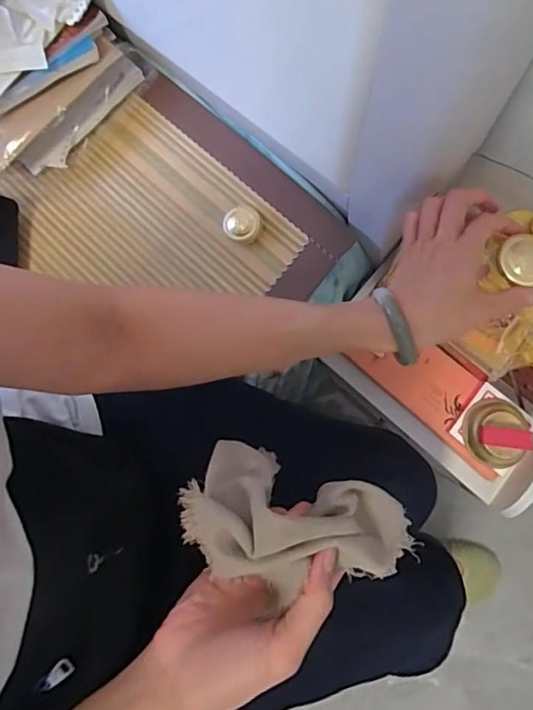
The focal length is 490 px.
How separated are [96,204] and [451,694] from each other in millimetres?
1006

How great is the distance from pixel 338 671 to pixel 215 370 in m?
0.33

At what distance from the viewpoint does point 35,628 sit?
0.43 m

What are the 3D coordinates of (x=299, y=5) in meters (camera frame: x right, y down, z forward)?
(0.042, -0.484, 0.587)

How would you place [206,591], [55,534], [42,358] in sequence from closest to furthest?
[42,358], [206,591], [55,534]

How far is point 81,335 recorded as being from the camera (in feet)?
1.11

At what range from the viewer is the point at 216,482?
1.243 ft

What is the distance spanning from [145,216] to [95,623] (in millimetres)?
431

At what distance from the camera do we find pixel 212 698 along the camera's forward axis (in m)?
0.32

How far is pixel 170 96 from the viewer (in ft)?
2.08

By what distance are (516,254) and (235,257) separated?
1.121 feet

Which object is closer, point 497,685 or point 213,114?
point 213,114

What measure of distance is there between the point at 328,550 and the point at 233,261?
376 millimetres

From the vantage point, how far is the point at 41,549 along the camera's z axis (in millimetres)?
433

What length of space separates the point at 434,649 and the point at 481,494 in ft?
0.69

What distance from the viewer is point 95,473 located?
484 mm

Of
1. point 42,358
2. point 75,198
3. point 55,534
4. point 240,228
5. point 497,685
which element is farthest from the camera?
point 497,685

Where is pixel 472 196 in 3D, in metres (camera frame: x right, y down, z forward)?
(0.173, -0.134, 0.378)

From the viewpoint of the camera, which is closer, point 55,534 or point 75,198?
point 55,534

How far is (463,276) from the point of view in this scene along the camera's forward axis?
1.235 ft

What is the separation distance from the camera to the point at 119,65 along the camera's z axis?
59.2cm

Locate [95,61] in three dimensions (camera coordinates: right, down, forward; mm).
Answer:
(-212, -366, 565)

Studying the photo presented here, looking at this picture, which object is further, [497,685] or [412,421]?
[497,685]
